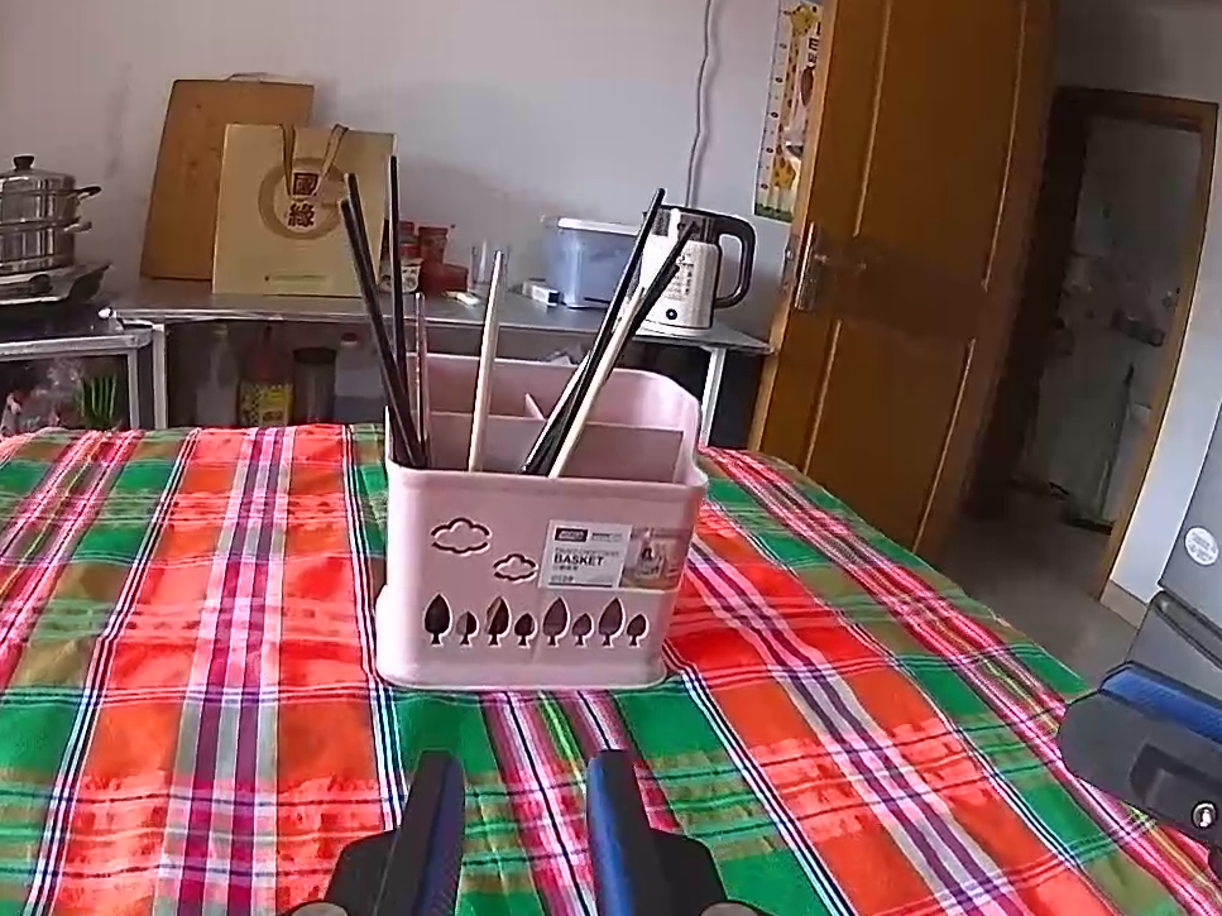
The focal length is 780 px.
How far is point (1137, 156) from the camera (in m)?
2.216
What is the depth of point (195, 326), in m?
1.372
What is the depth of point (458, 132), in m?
1.497
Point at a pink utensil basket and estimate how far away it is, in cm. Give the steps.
Location: (516, 580)
Opposite edges: (388, 518), (690, 541)
Span in the image = √((690 − 388)² + (541 − 518)²) = 303 px
Actual span ≈ 14.0 cm
Distance from the camera = focal length × actual span ÷ span in the image = 780 × 14.0 ÷ 303 = 36.0 cm
